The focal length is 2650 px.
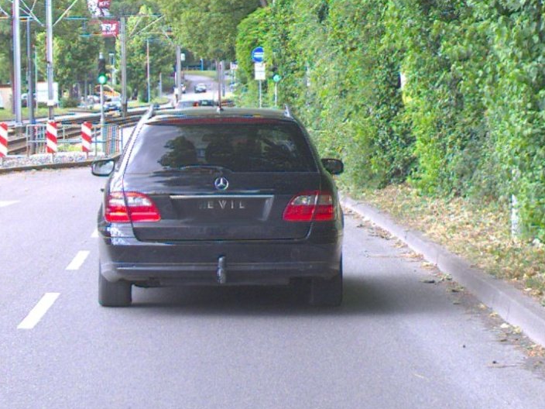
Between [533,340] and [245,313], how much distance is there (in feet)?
9.05

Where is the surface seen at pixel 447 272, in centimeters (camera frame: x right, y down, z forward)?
(157, 60, 2380)

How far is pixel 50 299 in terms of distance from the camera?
2045cm

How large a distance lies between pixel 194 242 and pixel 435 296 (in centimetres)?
319

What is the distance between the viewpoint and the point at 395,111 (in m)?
39.4

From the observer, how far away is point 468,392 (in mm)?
14184

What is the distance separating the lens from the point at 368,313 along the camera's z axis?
19139 mm

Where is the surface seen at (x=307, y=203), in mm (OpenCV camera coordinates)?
(239, -6, 18125)

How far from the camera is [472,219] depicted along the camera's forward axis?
96.3 ft

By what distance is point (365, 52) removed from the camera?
4184 cm

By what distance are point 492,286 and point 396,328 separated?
3073 millimetres

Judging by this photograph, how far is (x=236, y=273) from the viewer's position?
59.5 ft

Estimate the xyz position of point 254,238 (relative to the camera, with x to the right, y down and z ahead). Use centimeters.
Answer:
(-12, 23, 1820)

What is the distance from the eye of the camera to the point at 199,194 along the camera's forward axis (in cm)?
1805

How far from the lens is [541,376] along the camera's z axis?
1497 cm
